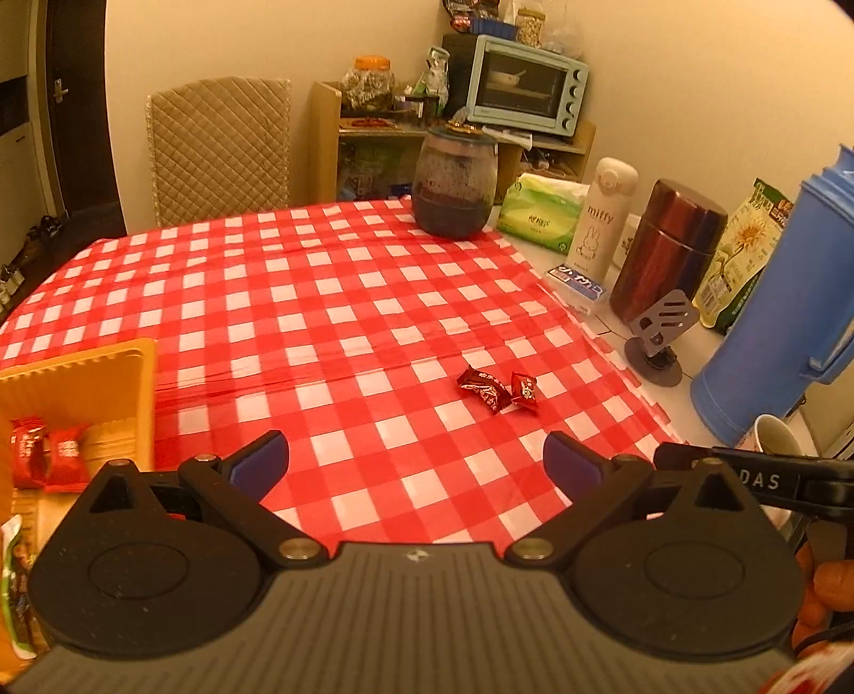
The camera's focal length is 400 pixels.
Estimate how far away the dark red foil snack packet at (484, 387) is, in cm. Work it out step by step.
Actual size: about 5.2 cm
Edges: (464, 371), (507, 405)
Size in the image = sqrt((507 - 464)^2 + (405 - 371)^2) = 55 px
Distance = focal length * actual size / size in the image = 400 * 5.2 / 55 = 37.8 cm
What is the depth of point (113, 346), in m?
0.26
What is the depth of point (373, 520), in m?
0.26
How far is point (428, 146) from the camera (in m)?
0.54
